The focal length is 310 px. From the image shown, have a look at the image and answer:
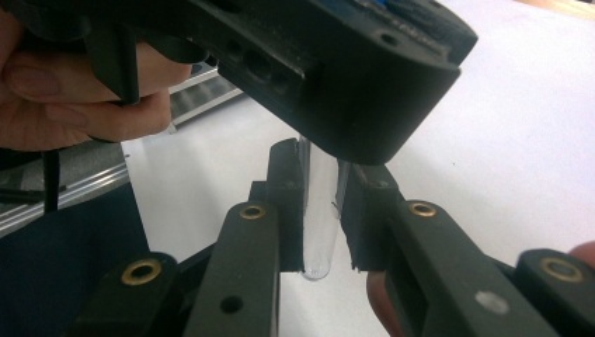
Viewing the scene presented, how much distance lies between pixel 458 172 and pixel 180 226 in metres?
0.20

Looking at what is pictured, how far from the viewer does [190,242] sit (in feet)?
0.66

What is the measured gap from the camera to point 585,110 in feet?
0.80

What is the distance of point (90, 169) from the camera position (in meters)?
1.24

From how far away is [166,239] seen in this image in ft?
0.67

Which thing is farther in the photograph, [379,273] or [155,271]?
[379,273]

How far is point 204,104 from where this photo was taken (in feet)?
0.93

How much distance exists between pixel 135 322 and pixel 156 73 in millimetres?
98

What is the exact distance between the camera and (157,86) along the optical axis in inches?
4.79

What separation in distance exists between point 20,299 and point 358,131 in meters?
0.30

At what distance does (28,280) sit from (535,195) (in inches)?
14.90

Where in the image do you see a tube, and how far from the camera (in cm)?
(320, 211), 9.0 cm

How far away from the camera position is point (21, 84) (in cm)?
10.5

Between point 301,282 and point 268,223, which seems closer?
point 268,223

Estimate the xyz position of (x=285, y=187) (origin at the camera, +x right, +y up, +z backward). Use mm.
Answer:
(-3, -5, -77)

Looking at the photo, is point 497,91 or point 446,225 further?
point 497,91

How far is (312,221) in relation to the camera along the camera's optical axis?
9.2 centimetres

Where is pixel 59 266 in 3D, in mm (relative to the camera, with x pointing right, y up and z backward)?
(-195, -80, -249)
